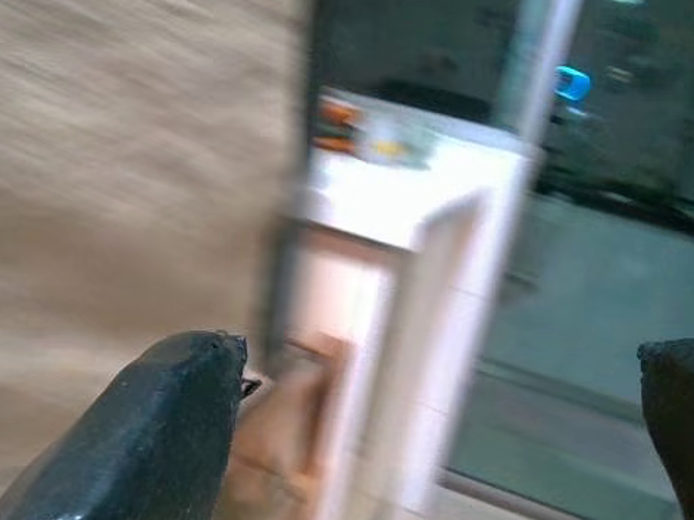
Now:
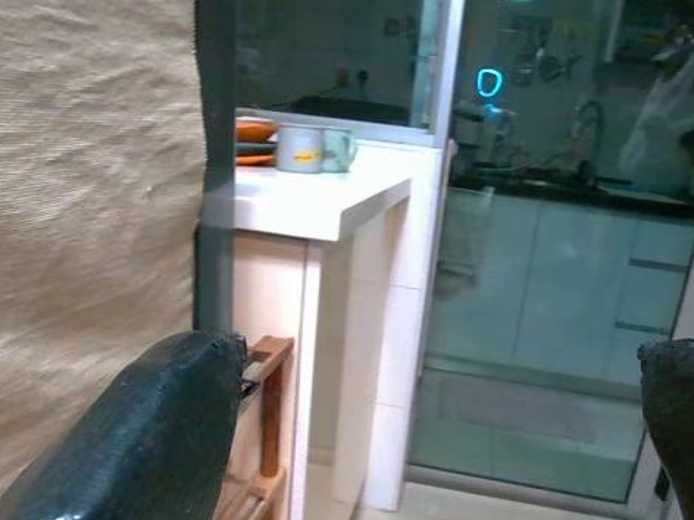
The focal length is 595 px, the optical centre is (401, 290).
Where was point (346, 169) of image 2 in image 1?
[423, 164]
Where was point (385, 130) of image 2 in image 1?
[470, 128]
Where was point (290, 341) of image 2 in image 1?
[341, 340]
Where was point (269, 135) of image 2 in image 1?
[346, 121]
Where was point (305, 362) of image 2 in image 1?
[357, 363]
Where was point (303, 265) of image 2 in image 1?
[365, 264]
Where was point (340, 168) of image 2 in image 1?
[417, 162]
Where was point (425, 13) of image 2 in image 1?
[523, 8]
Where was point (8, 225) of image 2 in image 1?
[83, 220]
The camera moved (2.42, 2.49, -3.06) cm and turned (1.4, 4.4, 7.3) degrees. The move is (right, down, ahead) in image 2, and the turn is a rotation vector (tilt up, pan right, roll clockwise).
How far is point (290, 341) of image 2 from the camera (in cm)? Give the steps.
Match in image 1: (341, 340)
Lens distortion: small
Corrected for the turn = (341, 340) rotated by (-1.4, -4.4, -7.3) degrees = (302, 365)
Parallax in y = 365 - 341 = 24 px
Pixels from centre = 365 - 290 = 75 px
Depth = (focal length * move down - pixels from centre * move ahead) / parallax = (595 * 2.49 - 75 * (-3.06)) / 24 = (1481.55 - (-229.5)) / 24 = 1711.05 / 24 = 71.3 cm
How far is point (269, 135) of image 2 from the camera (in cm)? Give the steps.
Match in image 1: (346, 121)
Lens distortion: small
Corrected for the turn = (346, 121) rotated by (-1.4, -4.4, -7.3) degrees = (280, 146)
Parallax in x = 280 - 269 = 11 px
Pixels from centre = 280 - 401 = -121 px
Depth = (focal length * move right - pixels from centre * move ahead) / parallax = (595 * 2.42 - (-121) * (-3.06)) / 11 = (1439.9 - 370.26) / 11 = 1069.64 / 11 = 97.2 cm
